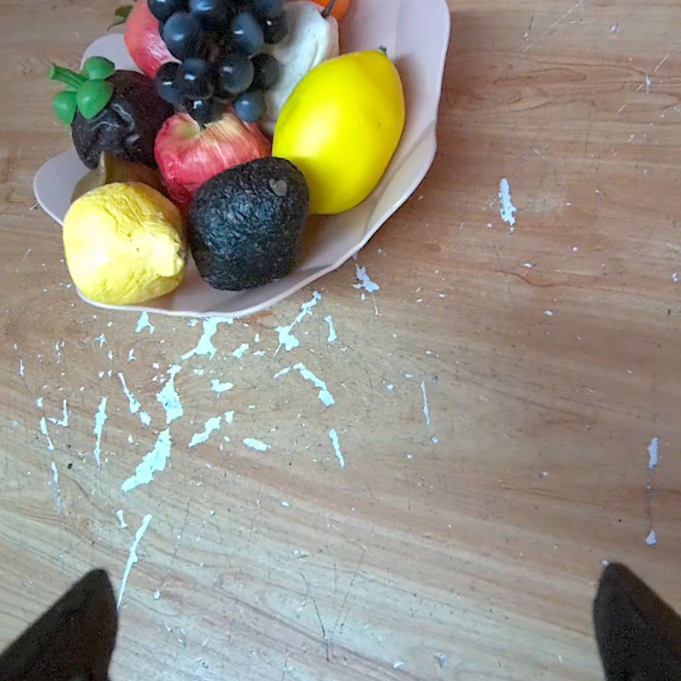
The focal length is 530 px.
Swinging the camera left or right: which one points it more away from the red apple?
right
Suppose two copies of the red apple slid sideways at the same speed in opposite directions. Which way, left or right, is the one that exits the photo last going?
right
Which way would a fan aimed from the avocado at the crinkled yellow fruit located at <123, 241> push the air, right or left as seen by the camera?
left
Suppose this photo were printed on window glass so it reads correctly from indoors. Seen from outdoors, is the yellow lemon to the right or left of the crinkled yellow fruit located at <123, 241>?
left
